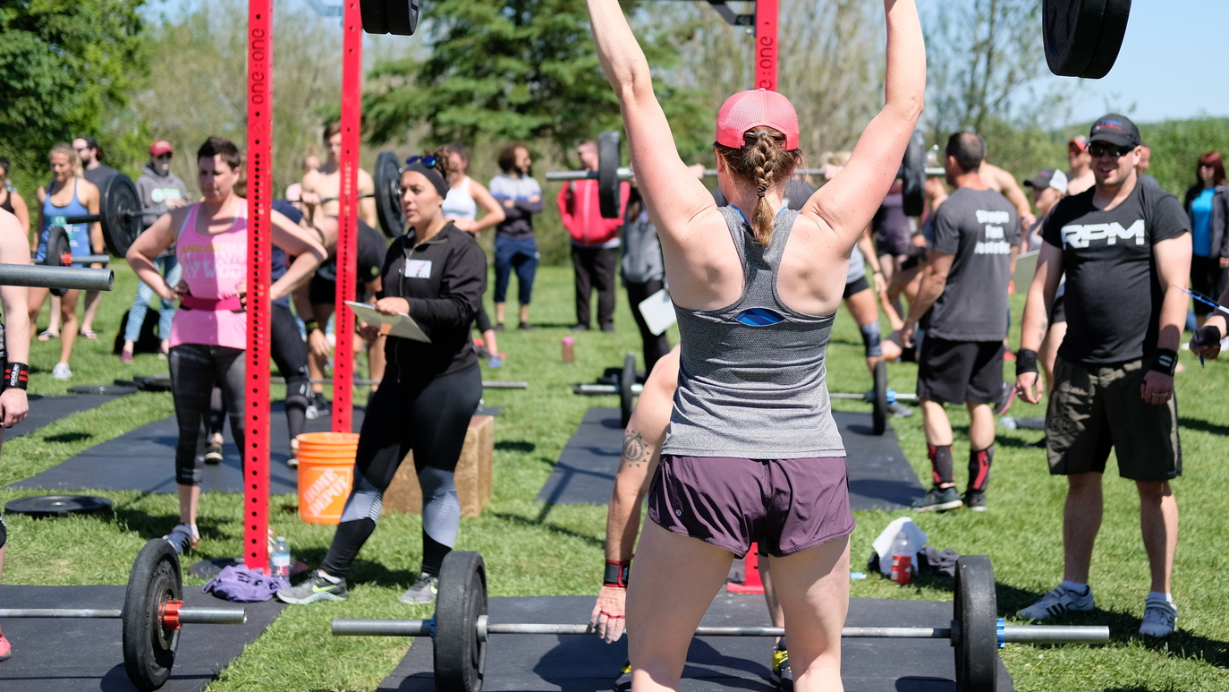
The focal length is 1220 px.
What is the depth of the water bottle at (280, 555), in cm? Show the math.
Edge pixels: (279, 535), (281, 577)
Actual size ≈ 17.3 cm
Apparent size = sqrt((281 - 279)^2 + (577 - 535)^2) = 42 px
Depth = focal length * actual size / apparent size = 1220 * 17.3 / 42 = 502.5 cm
